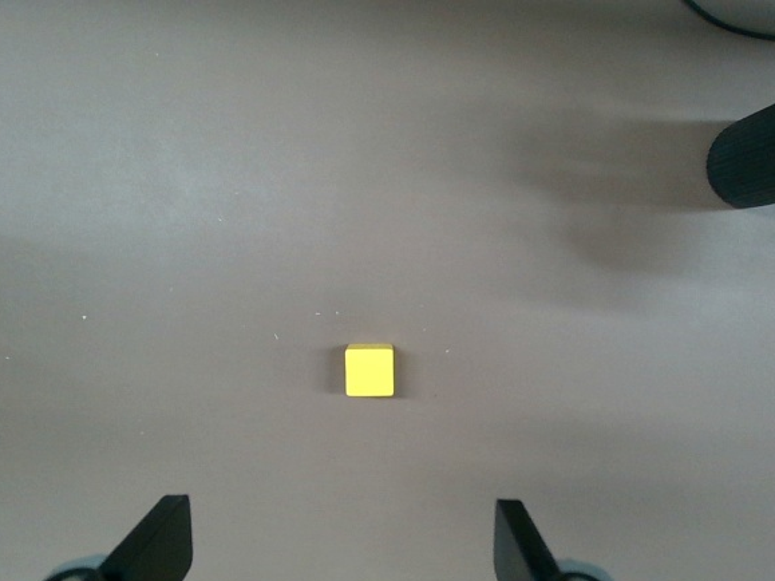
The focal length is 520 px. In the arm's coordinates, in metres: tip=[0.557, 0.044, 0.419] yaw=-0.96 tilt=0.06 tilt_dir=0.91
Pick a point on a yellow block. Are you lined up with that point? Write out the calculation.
Yellow block: pixel (368, 360)
Where the gripper would land: (375, 360)
Gap right in the image ≈ -0.006 m
Gap up in the image ≈ 0.000 m
Image right, in the arm's axes = (cos(yaw), sin(yaw)) = (cos(-0.96), sin(-0.96)) = (0.574, -0.819)
Image up, in the arm's axes = (-sin(yaw), cos(yaw)) = (0.819, 0.574)
Move = gap right × image right + gap up × image up = -0.006 × (0.574, -0.819) + 0.000 × (0.819, 0.574) = (-0.003, 0.005) m
Goal = tip + move = (0.557, 0.044) + (-0.003, 0.005) = (0.554, 0.049) m
Length of the move = √((-0.003)² + 0.005²) = 0.006 m
Lined up (within 0.02 m)? 0.006 < 0.02, so yes
